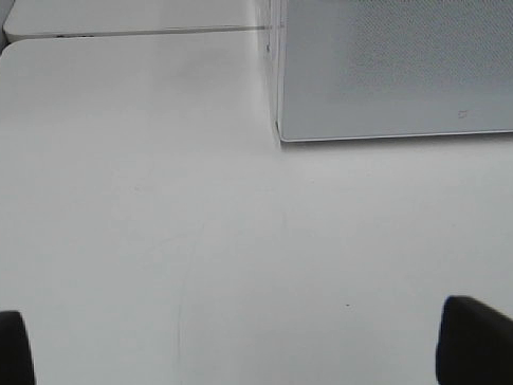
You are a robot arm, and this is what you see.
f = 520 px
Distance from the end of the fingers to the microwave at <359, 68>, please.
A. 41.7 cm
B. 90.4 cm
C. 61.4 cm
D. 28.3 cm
A
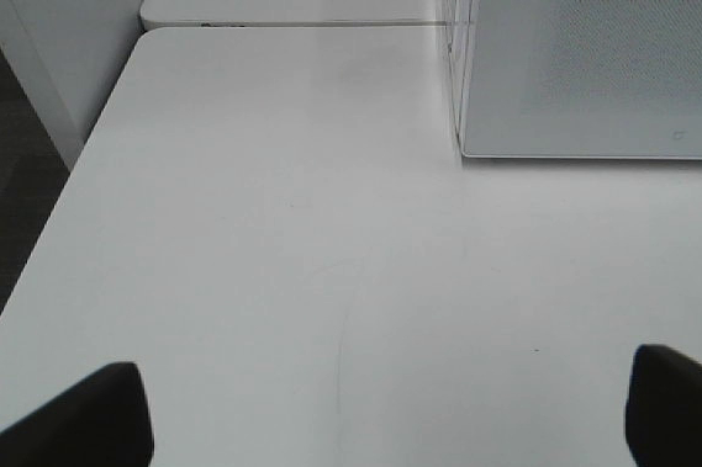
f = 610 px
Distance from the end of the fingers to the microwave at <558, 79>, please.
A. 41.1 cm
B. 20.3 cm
A
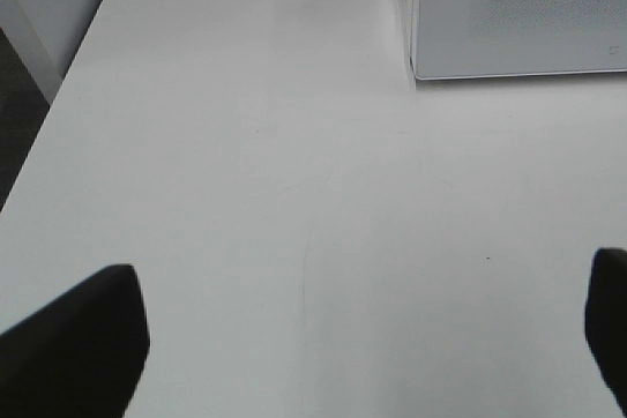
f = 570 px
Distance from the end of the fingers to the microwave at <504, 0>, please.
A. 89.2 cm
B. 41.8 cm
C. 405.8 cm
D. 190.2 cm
B
